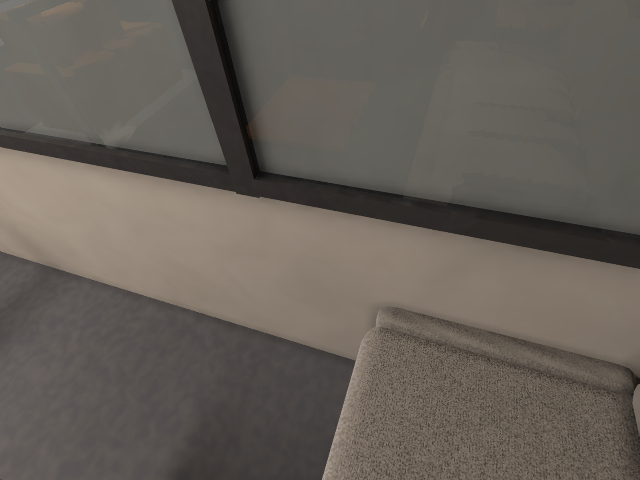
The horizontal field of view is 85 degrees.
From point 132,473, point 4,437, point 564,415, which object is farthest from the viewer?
point 4,437

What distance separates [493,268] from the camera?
0.758 meters

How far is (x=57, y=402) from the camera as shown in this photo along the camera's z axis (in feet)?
4.508

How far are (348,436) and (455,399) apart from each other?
0.270m

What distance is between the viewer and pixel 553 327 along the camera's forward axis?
0.837m

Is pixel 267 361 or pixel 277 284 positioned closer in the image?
pixel 277 284

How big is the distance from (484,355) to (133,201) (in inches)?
43.27

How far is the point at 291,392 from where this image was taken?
52.50 inches

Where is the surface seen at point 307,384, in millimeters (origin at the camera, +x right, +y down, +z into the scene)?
(-49, 562, 1349)

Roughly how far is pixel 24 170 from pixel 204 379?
3.196ft

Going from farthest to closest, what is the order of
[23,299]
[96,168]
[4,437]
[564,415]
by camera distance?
[23,299]
[4,437]
[96,168]
[564,415]

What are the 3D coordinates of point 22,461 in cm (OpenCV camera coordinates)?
(-106.7, 79.5, 124.5)

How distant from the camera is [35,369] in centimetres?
147.2

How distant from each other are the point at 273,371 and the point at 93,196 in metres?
0.905

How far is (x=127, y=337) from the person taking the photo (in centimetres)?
154.0

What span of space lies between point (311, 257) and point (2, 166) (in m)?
1.122

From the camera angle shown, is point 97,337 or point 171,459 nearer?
point 171,459

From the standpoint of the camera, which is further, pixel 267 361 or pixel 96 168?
pixel 267 361

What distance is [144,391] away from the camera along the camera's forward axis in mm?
1377

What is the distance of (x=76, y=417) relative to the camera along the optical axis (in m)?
1.331

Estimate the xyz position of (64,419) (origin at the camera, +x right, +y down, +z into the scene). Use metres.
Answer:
(-0.979, 0.688, 1.329)

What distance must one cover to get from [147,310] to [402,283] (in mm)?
1268

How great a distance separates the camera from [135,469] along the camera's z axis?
47.33 inches
